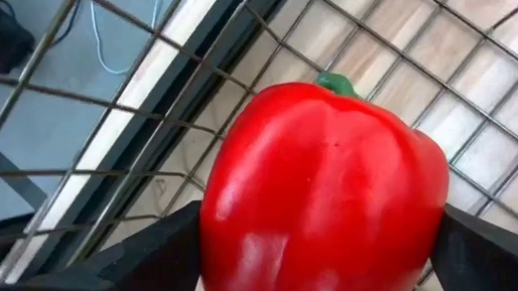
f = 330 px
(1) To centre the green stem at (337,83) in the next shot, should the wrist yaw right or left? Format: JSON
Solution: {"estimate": "right"}
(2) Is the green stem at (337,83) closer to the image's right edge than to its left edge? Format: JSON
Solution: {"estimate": "yes"}
